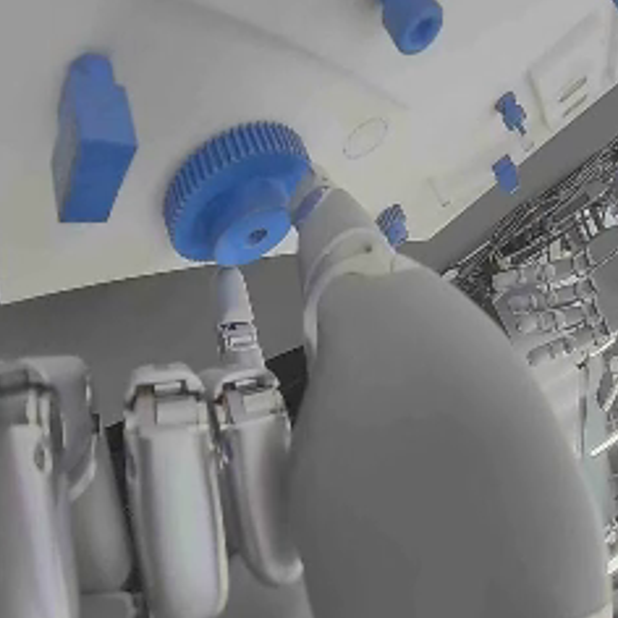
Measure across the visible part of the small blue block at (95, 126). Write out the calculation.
True size: about 3.1 cm
Edge pixels: (95, 53), (95, 221)
Apparent size = 221 - 53 = 168 px
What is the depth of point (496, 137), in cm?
22.8
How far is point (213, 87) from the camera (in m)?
0.09
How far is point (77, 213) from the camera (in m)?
0.06
